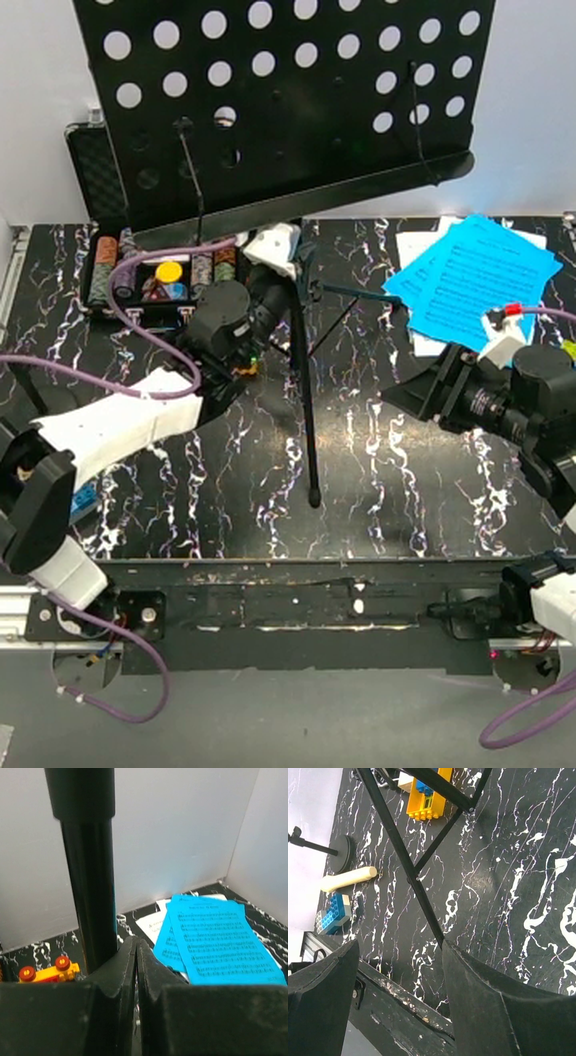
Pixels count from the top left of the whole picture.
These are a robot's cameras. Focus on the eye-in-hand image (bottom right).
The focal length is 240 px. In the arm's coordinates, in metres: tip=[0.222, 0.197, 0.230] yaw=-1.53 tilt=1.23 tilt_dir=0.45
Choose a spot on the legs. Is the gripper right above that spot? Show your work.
Legs: pixel (408, 864)
Where the gripper would land: (531, 951)
Error right in the image ~ -0.080 m
Error up in the image ~ 0.102 m
Image right, in the arm's axes = (cos(yaw), sin(yaw)) = (cos(-1.53), sin(-1.53)) = (0.041, -0.999)
Image up, in the arm's axes = (-sin(yaw), cos(yaw)) = (0.999, 0.041)
Move = error right * image right + error up * image up = -0.080 * (0.041, -0.999) + 0.102 * (0.999, 0.041) = (0.099, 0.084) m
Target = tip + move = (0.222, 0.197) + (0.099, 0.084) = (0.321, 0.281) m
Length of the move = sqrt(0.099**2 + 0.084**2) = 0.130 m
Lined up (within 0.02 m)? 0.130 >= 0.02, so no
